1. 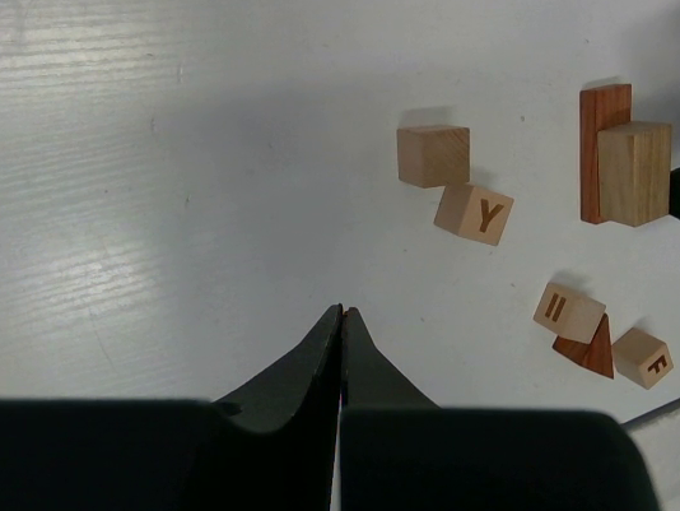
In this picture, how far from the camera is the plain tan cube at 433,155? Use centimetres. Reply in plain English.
The depth is 26.4 cm.
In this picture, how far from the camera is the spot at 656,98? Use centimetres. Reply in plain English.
It's about 33.7 cm away.
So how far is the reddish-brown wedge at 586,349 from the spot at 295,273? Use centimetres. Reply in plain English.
The distance is about 21.7 cm.
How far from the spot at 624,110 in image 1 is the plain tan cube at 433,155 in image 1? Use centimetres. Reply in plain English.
They're about 14.9 cm apart.
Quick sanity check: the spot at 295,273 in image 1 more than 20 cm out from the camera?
Yes.
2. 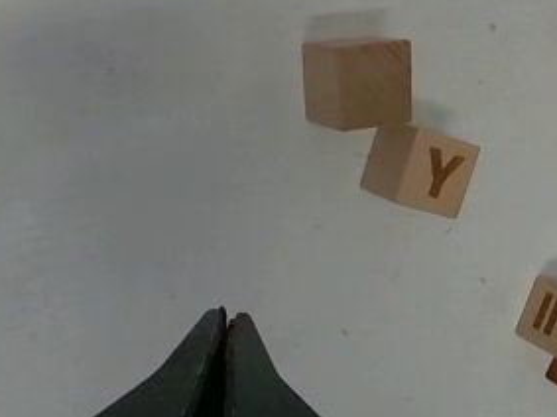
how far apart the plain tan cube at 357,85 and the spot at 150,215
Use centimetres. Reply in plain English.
Estimated: 8.9 cm.
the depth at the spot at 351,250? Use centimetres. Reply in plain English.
32.4 cm.
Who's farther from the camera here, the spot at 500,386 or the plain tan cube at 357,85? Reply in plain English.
The spot at 500,386, by depth.
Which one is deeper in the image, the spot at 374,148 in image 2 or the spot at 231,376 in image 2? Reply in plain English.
The spot at 374,148 in image 2.
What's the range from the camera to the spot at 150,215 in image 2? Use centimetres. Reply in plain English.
28.7 cm from the camera.
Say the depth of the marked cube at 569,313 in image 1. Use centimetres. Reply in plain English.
33.2 cm or so.
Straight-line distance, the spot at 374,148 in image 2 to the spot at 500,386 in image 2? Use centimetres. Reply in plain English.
Around 14.4 cm.
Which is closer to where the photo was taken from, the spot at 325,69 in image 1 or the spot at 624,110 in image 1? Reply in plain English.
The spot at 325,69 in image 1 is closest.
